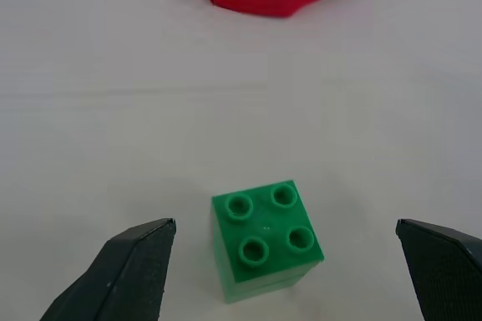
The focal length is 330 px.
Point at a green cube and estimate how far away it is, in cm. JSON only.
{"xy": [266, 246], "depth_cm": 10.6}
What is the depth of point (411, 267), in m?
0.094
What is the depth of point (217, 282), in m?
0.128
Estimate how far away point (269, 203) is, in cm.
11.6
